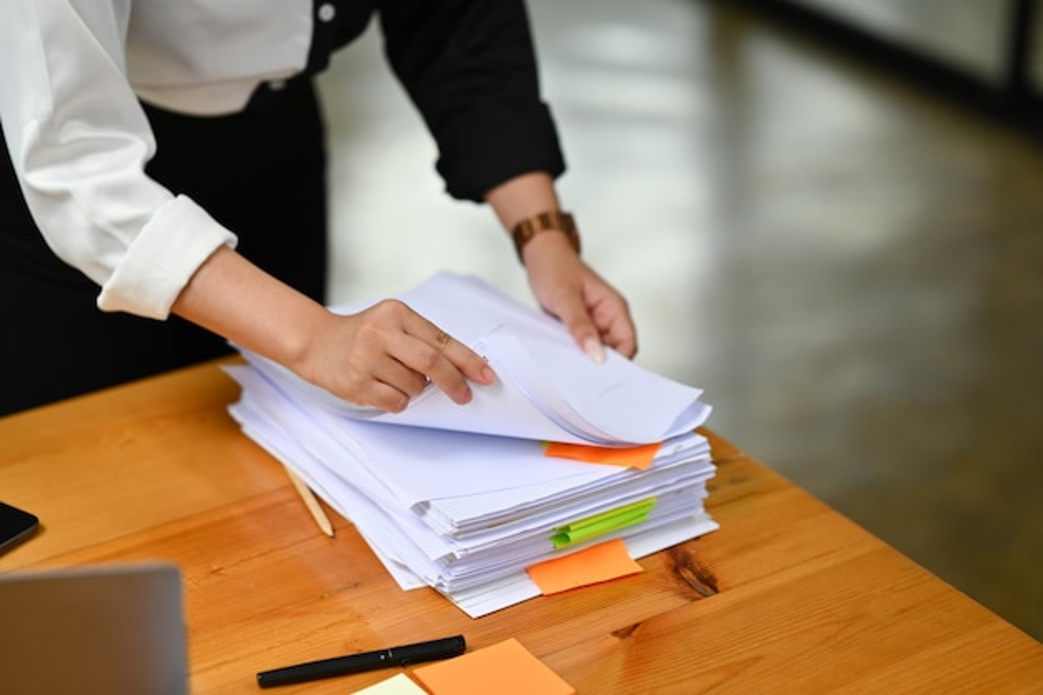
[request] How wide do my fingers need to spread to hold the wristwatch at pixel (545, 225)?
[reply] 5cm.
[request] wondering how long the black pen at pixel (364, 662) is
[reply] 13cm.
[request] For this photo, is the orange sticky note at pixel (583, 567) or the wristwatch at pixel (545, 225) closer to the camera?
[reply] The orange sticky note.
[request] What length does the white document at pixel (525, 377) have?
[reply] 33cm.
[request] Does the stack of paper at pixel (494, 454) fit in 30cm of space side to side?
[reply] Yes.
